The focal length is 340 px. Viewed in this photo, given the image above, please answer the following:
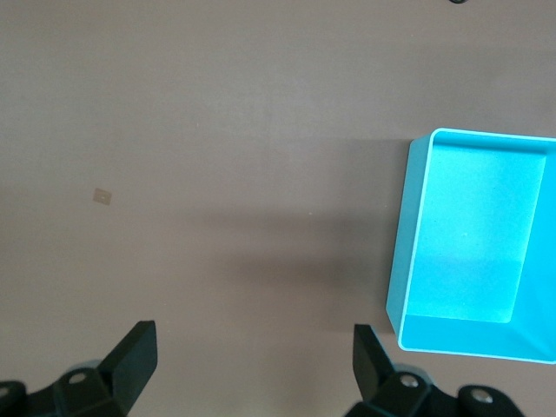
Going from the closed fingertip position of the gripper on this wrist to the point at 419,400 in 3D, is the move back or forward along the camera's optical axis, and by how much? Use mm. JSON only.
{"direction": "back", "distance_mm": 68}

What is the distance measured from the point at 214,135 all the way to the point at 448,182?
0.390 meters

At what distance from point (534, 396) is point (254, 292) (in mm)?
541

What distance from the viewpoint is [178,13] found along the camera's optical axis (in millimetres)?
517

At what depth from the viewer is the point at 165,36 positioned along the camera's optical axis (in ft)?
1.715

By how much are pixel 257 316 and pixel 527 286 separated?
18.11 inches

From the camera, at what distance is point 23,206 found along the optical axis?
0.572 meters

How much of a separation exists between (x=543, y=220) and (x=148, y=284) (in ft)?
2.194

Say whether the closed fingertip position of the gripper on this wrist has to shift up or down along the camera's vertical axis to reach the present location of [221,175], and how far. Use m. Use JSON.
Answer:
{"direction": "up", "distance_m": 0.116}

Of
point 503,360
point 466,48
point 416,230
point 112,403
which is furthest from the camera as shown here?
point 503,360

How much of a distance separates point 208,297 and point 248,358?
13.5 centimetres

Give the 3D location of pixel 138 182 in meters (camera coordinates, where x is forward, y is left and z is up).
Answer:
(0.561, 0.237, 0.045)

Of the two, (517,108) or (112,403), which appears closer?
(112,403)

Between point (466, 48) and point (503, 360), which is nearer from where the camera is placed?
point (466, 48)

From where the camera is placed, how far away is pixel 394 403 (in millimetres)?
95

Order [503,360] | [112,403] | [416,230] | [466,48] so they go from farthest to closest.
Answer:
[503,360]
[466,48]
[416,230]
[112,403]

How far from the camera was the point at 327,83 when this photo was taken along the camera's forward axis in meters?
0.528

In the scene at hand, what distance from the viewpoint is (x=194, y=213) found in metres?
0.567

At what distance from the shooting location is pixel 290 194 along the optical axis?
55.7 centimetres

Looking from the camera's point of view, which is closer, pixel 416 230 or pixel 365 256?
pixel 416 230

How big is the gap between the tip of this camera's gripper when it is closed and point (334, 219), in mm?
413

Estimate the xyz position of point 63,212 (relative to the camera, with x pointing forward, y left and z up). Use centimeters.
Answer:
(57.2, 37.1, -0.4)

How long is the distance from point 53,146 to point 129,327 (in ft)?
1.108

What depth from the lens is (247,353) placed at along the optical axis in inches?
23.82

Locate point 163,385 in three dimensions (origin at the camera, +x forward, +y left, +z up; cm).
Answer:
(62.0, 21.6, -32.6)

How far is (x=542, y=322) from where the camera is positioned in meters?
0.525

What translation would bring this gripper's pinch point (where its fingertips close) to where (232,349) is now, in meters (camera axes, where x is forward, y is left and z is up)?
(0.441, 0.075, -0.193)
